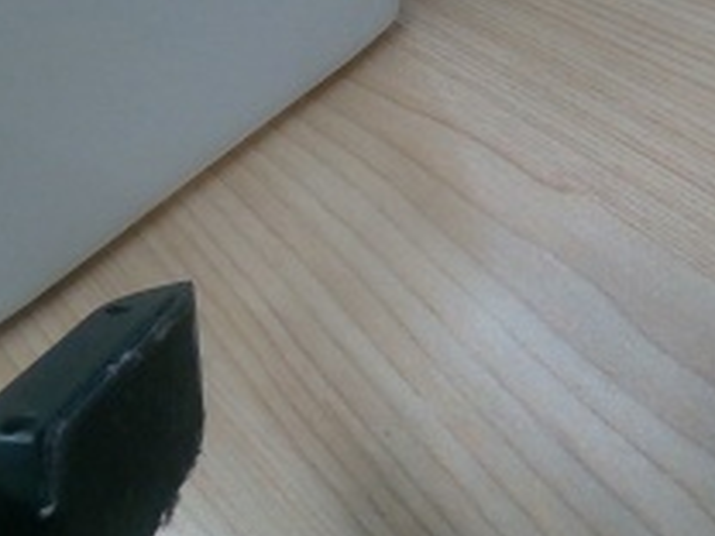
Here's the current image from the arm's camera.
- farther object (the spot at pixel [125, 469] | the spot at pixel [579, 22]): The spot at pixel [579, 22]
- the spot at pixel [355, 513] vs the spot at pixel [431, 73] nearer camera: The spot at pixel [355, 513]
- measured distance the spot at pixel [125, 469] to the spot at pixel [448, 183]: 11.8 cm
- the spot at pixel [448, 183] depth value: 17.9 cm
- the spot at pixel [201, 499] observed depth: 14.6 cm
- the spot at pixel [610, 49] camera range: 19.4 cm
